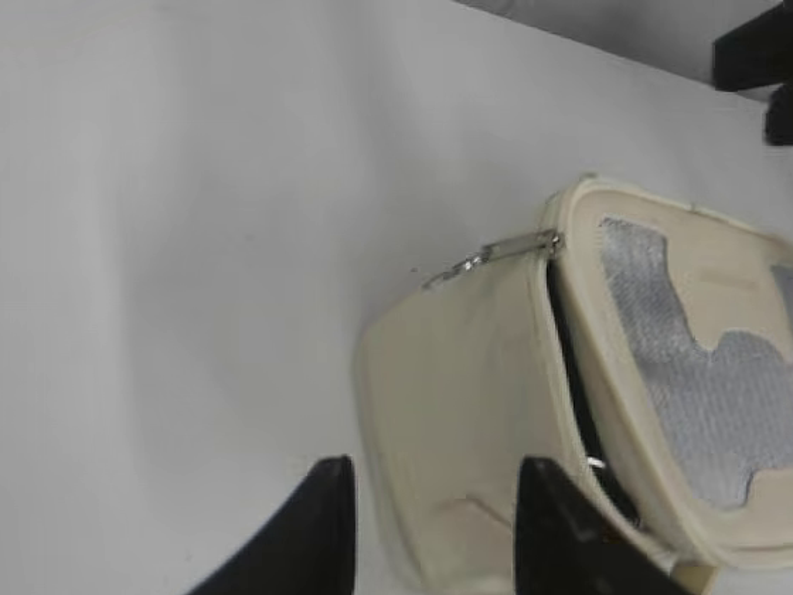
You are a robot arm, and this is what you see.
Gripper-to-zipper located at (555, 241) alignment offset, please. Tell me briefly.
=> 1.8 in right and 0.5 in up should do it.
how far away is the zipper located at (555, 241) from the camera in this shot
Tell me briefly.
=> 9.8 in, roughly.
